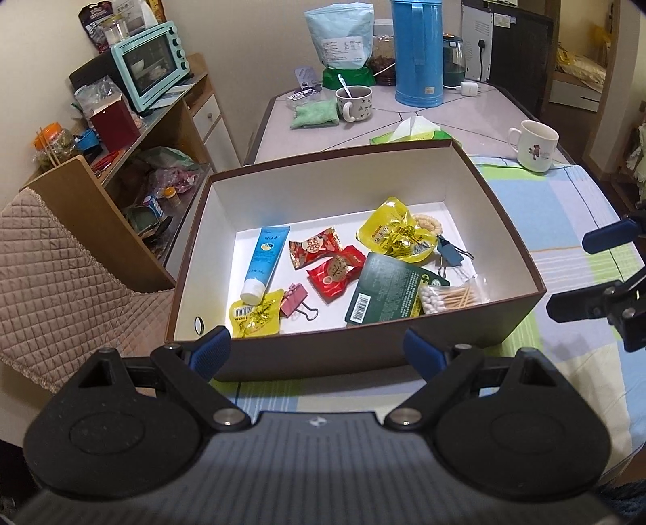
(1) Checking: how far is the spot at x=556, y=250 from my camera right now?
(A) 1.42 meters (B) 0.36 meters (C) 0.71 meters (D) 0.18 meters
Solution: (B) 0.36 meters
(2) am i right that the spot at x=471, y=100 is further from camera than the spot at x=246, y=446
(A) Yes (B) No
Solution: (A) Yes
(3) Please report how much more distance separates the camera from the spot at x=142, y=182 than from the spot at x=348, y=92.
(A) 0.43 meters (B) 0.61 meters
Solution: (A) 0.43 meters
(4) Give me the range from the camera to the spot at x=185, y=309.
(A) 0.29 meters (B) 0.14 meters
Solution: (A) 0.29 meters
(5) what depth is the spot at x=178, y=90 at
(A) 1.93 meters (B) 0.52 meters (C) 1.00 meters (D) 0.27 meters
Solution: (C) 1.00 meters
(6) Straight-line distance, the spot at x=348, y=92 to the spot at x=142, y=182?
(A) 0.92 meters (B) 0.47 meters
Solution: (A) 0.92 meters
